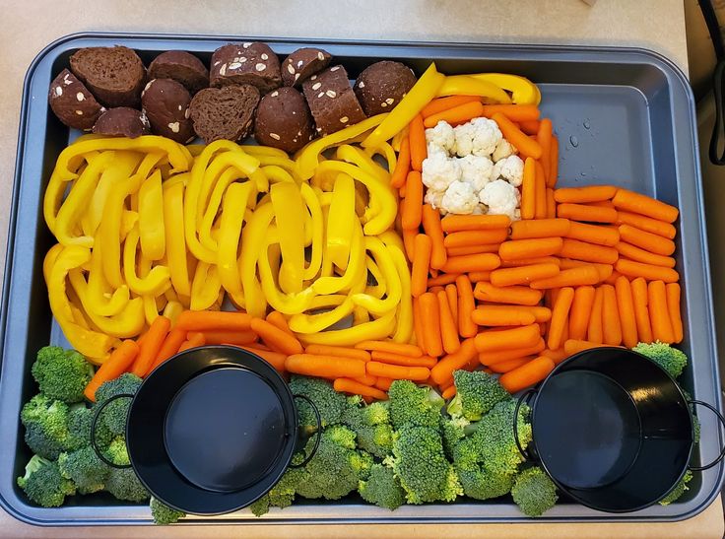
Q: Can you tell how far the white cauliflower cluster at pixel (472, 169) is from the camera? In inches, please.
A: I'd say 32.0 in.
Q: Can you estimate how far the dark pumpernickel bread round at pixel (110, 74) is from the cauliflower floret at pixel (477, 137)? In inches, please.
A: Close to 11.9 in.
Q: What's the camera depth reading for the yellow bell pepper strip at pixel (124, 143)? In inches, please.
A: It's 31.4 in away.
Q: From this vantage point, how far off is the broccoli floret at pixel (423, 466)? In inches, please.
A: About 29.2 in from the camera.
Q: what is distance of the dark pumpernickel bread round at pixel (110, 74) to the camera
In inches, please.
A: 31.5 in from the camera.
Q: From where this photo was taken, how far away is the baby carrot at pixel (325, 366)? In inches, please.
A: The camera is 30.6 in from the baby carrot at pixel (325, 366).
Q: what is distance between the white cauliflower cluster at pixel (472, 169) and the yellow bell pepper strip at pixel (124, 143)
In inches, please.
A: Roughly 11.1 in in a straight line.
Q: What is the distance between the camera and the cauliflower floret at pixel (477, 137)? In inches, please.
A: The cauliflower floret at pixel (477, 137) sits about 32.2 in away.
